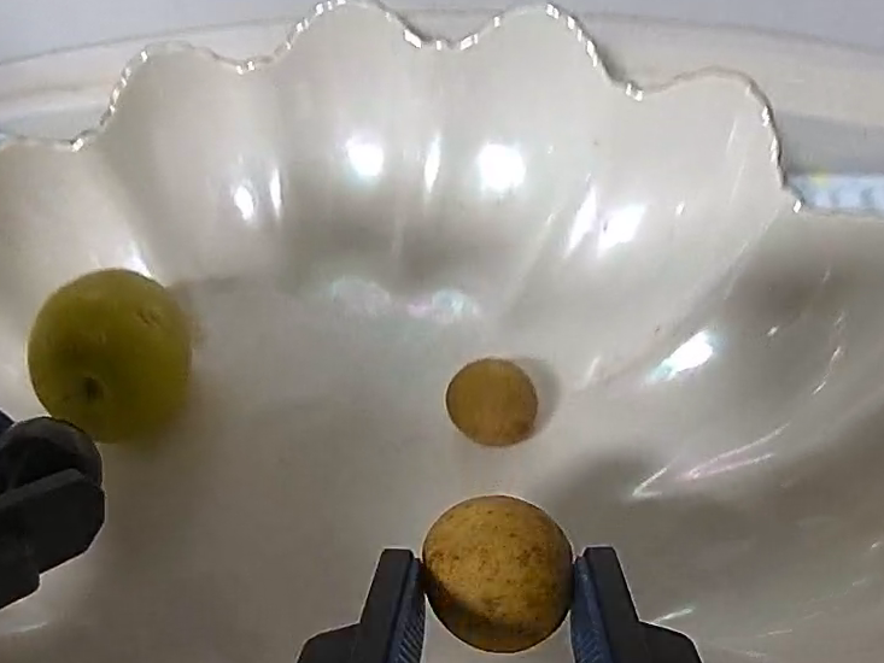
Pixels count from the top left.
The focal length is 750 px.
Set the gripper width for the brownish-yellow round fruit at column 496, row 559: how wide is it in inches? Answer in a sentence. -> The true width of the brownish-yellow round fruit at column 496, row 559 is 0.9 inches.
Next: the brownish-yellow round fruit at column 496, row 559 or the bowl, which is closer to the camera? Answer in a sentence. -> Looking at the brownish-yellow round fruit at column 496, row 559 and the bowl, the camera sits closer to the brownish-yellow round fruit.
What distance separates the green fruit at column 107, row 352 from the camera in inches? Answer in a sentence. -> Relative to the camera, the green fruit at column 107, row 352 sits at a depth of 6.8 inches.
